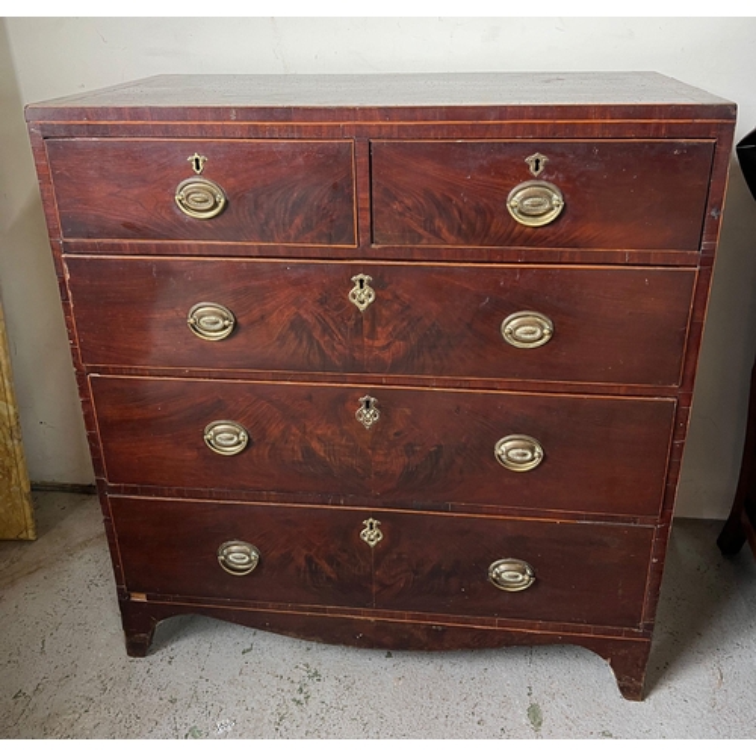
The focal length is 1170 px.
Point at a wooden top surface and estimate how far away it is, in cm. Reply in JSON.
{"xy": [396, 97], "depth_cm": 179.6}
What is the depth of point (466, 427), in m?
1.88
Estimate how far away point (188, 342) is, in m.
1.87
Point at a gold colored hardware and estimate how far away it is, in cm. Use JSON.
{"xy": [536, 203], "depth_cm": 171.0}
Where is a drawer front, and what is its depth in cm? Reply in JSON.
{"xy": [389, 324], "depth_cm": 181.6}
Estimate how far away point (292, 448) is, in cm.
193.4
